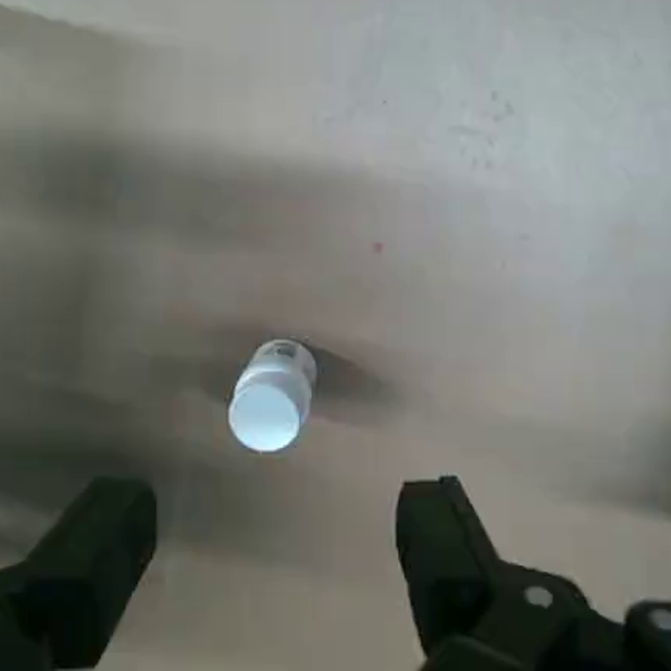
Query: What's the small white medicine bottle's width in cm? Leave out the unit.
Result: 3.2
Query: Let me know the depth of the small white medicine bottle. Measure in cm. Leave out the unit.
Result: 24.4
